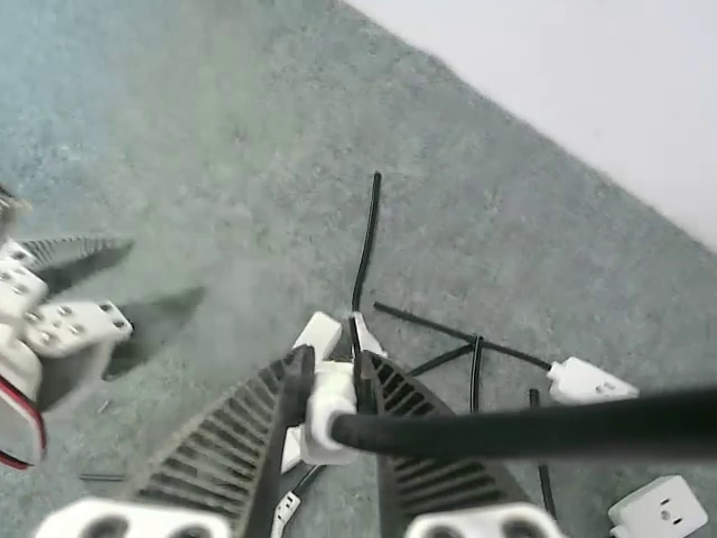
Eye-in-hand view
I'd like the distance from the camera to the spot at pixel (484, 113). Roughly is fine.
18 in.
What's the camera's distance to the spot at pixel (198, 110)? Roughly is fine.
17 in.
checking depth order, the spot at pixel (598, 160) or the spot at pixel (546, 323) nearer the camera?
The spot at pixel (546, 323).
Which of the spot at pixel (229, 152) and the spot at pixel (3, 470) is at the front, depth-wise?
The spot at pixel (3, 470).
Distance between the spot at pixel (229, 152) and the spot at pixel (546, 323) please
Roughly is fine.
11 in.
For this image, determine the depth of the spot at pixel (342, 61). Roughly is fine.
19 in.
